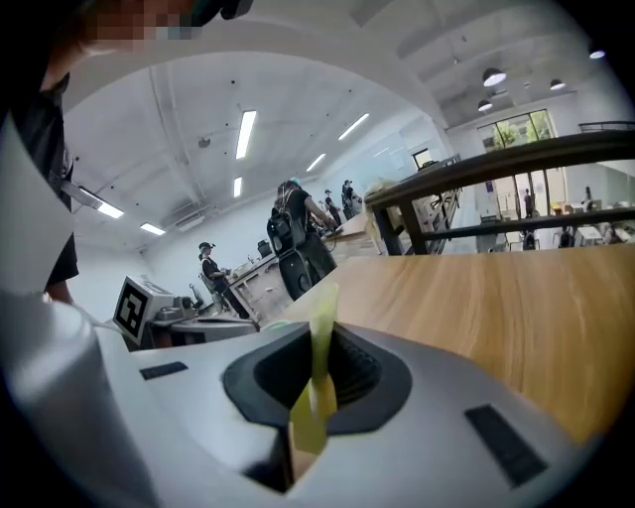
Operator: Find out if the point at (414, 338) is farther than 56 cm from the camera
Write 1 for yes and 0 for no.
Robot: 0
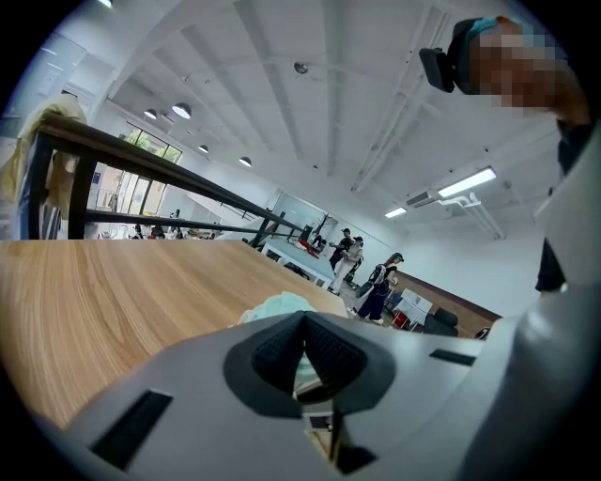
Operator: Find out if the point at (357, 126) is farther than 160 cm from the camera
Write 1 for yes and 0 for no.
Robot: 1
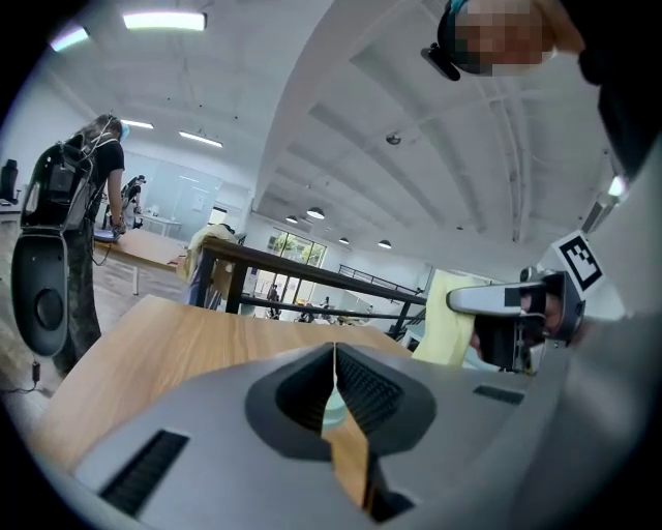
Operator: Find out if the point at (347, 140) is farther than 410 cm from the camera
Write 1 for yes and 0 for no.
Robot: 0
